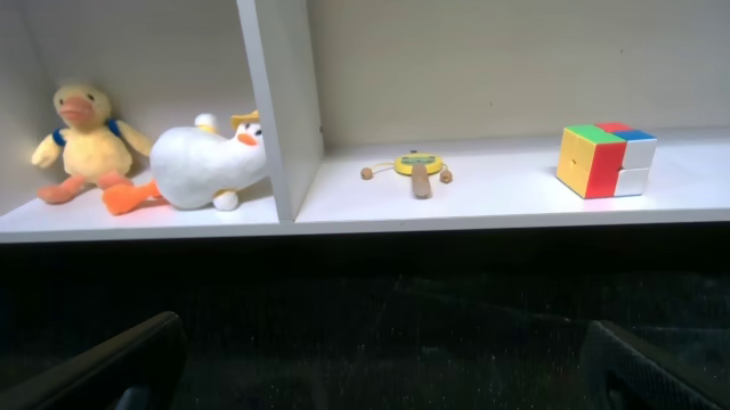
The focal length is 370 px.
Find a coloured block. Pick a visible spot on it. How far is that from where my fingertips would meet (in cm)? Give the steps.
Where the fingertips would meet: at (364, 323), depth ≈ 9.9 cm
Coloured block: at (632, 177), depth ≈ 31.1 cm
Ahead = object depth - fingertip depth = 31.1 - 9.9 = 21.2 cm
Right of the fingertips ≈ 22.5 cm
Down from the fingertips ≈ -5.7 cm
Total distance = sqrt(ahead^2 + right^2 + down^2) = sqrt(21.2^2 + 22.5^2 + (-5.7)^2) = 31.4 cm
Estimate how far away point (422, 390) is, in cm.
26.8
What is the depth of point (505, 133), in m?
0.480
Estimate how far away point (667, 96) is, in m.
0.448
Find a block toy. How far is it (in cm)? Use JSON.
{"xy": [607, 149], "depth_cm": 29.8}
